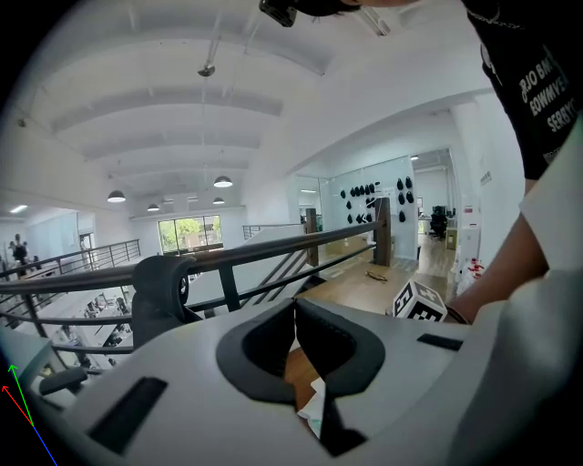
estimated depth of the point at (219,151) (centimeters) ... 364
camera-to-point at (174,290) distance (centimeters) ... 24
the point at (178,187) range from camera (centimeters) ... 430
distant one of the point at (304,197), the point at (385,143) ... point at (304,197)
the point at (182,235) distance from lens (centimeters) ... 455
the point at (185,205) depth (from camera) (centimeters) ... 448
